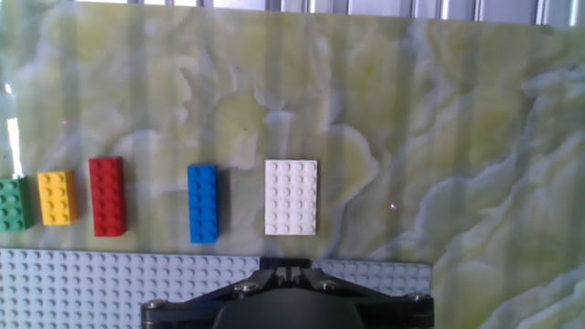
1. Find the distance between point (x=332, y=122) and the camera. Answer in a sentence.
The z-distance from the camera to point (x=332, y=122) is 25.6 centimetres.
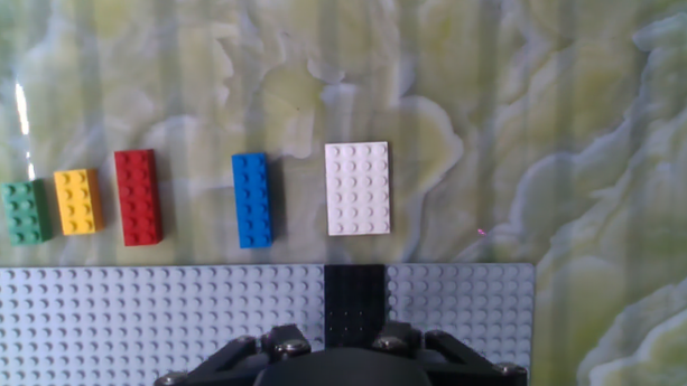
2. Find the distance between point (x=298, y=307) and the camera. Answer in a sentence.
The z-distance from the camera to point (x=298, y=307) is 27.1 centimetres.
